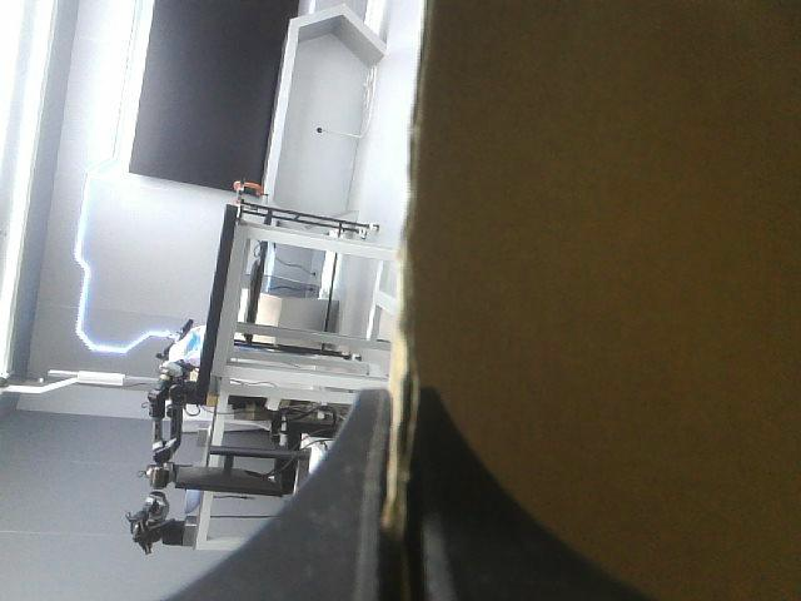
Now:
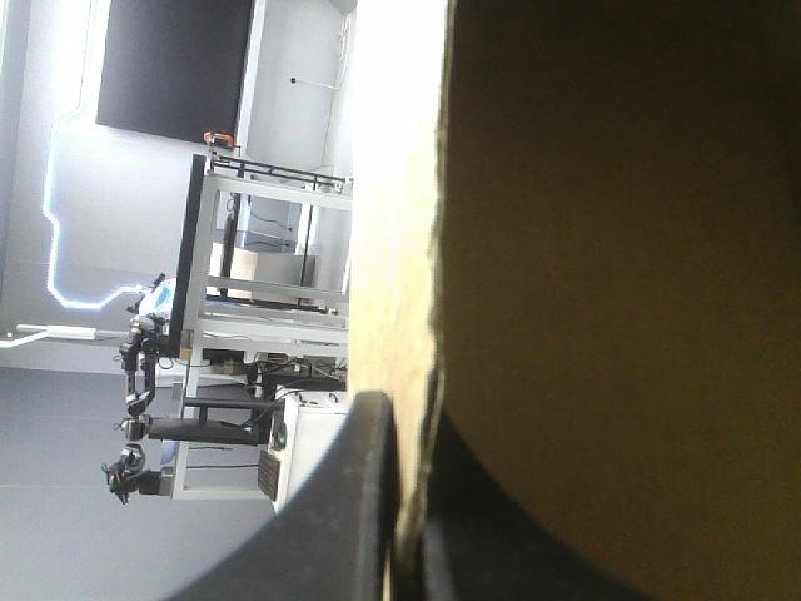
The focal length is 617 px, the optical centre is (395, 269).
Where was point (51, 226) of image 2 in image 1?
[83, 271]
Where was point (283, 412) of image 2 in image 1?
[308, 462]
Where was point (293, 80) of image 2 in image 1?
[319, 130]
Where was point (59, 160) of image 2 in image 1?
[92, 208]
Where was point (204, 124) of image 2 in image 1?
[233, 173]
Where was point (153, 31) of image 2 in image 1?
[186, 85]
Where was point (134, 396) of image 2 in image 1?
[160, 443]
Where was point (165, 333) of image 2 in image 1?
[193, 380]
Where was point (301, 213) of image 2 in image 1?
[325, 259]
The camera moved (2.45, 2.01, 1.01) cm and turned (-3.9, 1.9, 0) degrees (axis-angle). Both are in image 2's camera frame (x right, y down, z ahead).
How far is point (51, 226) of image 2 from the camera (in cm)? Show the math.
Match in image 1: (83, 271)
Lens distortion: small
Without the rotation = (83, 271) rotated by (3.9, -1.9, 0) degrees = (56, 229)
Parallax in x = 56 - 51 = 5 px, too small to triangulate
Estimated depth: about 454.7 cm
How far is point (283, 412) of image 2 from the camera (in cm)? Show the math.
Match in image 1: (308, 462)
Lens distortion: small
Without the rotation = (308, 462) rotated by (3.9, -1.9, 0) degrees = (289, 418)
Parallax in x = 289 - 283 = 6 px, too small to triangulate
Estimated depth: about 267.0 cm
